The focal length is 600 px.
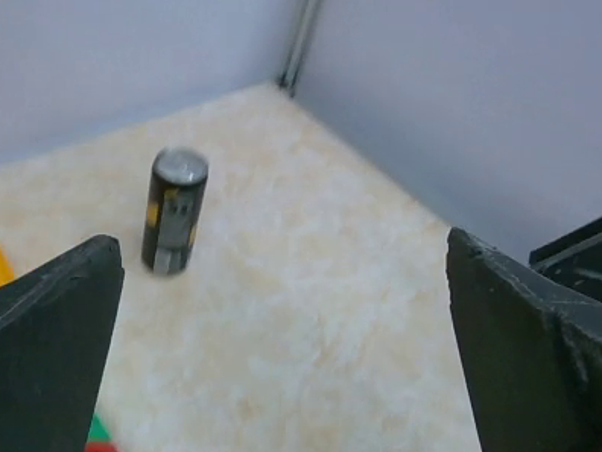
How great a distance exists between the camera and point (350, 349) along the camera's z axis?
0.68 metres

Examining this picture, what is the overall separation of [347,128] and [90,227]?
499 mm

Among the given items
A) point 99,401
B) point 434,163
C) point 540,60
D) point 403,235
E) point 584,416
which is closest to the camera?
point 584,416

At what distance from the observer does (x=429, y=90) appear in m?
0.89

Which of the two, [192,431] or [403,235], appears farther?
[403,235]

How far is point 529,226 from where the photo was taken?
86.6cm

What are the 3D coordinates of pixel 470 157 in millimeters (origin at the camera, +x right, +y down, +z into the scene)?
(251, -103, 887)

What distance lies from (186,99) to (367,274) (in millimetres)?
400

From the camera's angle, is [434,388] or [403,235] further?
[403,235]

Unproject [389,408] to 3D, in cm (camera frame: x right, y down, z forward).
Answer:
(9.2, 18.9, 64.3)

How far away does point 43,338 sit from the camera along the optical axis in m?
0.10

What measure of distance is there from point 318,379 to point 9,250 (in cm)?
36.5

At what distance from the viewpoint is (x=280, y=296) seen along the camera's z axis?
706 millimetres

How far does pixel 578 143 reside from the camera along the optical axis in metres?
0.77

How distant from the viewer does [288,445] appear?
1.924 ft

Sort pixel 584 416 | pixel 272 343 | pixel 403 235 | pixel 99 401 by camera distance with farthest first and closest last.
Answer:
pixel 403 235 → pixel 272 343 → pixel 99 401 → pixel 584 416

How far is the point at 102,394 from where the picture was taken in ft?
1.86

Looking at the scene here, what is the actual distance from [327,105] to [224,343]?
0.54 metres

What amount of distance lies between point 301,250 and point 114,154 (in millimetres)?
286

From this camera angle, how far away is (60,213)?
2.297 feet

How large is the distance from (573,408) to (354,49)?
3.021 ft

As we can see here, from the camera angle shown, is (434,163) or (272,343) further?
(434,163)

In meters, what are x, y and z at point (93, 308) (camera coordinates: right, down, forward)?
(-0.044, 0.017, 0.127)
